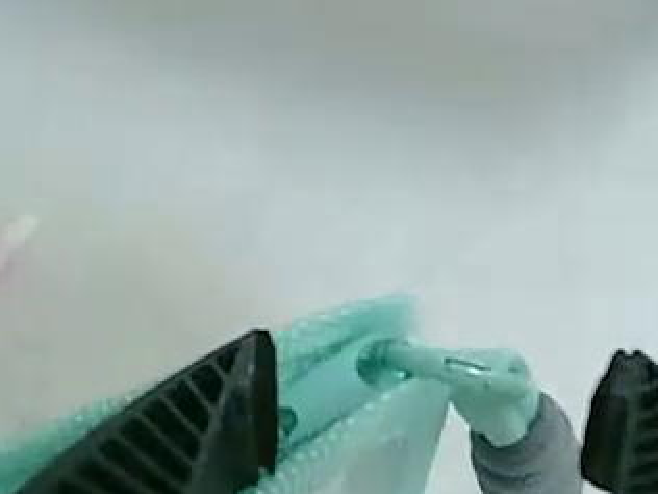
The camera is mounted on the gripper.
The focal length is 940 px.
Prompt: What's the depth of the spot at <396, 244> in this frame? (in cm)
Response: Estimated at 35.7 centimetres.

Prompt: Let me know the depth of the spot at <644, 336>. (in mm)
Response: Roughly 336 millimetres.

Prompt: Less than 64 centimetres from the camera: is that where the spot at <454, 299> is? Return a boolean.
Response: true

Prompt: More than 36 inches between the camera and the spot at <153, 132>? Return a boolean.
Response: false

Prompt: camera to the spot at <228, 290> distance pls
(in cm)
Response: Roughly 35.0 centimetres from the viewpoint.

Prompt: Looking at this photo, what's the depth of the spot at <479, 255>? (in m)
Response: Approximately 0.354 metres.

